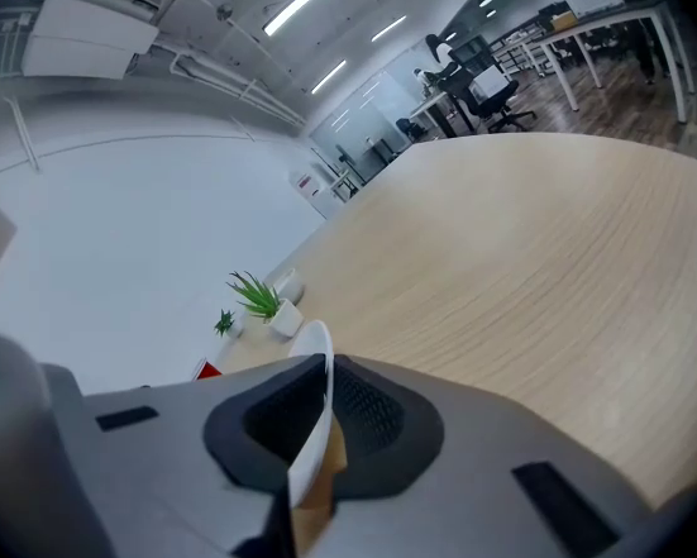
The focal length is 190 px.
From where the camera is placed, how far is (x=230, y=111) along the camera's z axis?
2.179 metres

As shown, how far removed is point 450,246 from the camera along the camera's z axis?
6.98 inches

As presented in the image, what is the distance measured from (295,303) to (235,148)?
7.636ft

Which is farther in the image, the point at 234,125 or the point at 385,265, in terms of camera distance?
the point at 234,125

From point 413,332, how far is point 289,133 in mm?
5691

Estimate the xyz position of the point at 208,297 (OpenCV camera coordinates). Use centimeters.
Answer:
(-63.1, 9.6, 73.3)

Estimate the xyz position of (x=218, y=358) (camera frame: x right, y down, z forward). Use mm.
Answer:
(-472, 304, 588)

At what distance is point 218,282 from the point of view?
0.817m

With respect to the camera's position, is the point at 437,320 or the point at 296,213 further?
the point at 296,213

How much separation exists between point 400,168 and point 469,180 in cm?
36.9

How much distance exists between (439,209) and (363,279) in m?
0.139

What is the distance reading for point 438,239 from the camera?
0.198 m

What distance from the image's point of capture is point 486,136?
10.07 inches

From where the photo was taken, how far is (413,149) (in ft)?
1.938

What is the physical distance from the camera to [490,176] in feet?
0.624

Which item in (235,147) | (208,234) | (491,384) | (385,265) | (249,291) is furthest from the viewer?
(235,147)

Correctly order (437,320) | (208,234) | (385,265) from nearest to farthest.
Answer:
1. (437,320)
2. (385,265)
3. (208,234)

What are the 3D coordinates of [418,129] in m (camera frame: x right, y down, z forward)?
(1.900, -3.846, 4.021)

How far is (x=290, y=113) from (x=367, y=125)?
77.38 inches

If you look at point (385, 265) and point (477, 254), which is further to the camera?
point (385, 265)

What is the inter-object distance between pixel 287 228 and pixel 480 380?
174.3 centimetres

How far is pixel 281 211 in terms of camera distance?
5.611ft

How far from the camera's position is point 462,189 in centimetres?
22.1
